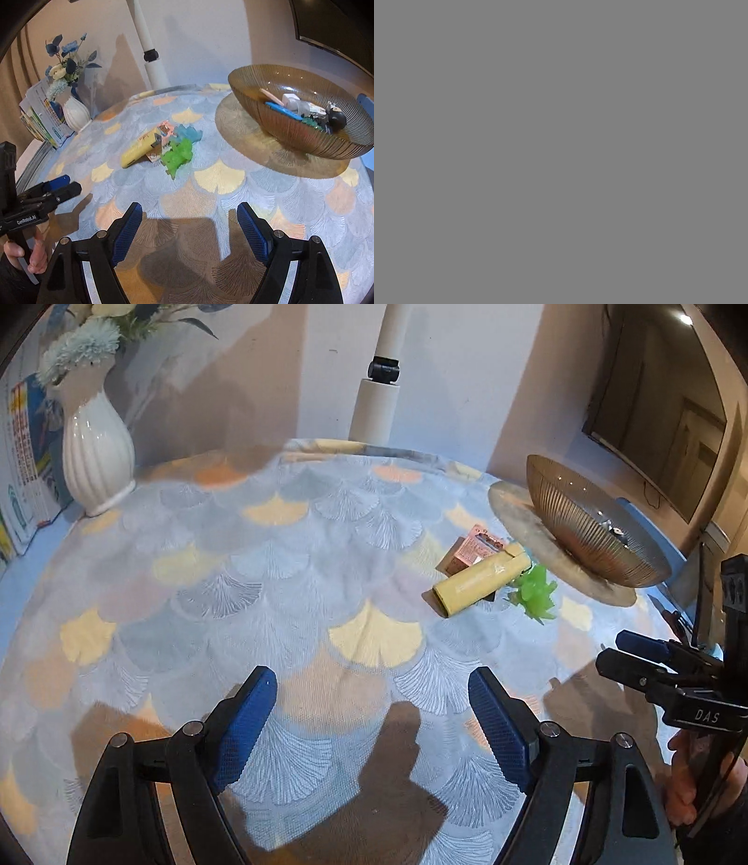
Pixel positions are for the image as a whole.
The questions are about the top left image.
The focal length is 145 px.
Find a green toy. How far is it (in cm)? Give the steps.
Position in the image: (179, 154)
Opposite edges: (166, 166), (190, 140)
Size in pixels = √((190 - 166)² + (166 - 140)²) = 35 px
Physical size ≈ 4.4 cm
Depth = focal length · physical size / size in pixels = 145 · 4.4 / 35 = 18.2 cm
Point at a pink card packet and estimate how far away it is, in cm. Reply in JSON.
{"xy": [167, 130], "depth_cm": 20.1}
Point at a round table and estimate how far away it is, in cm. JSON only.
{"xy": [220, 177], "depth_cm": 15.5}
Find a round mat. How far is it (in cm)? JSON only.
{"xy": [236, 131], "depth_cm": 20.1}
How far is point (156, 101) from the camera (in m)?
0.302
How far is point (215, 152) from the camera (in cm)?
18.2
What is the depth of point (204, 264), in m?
0.100
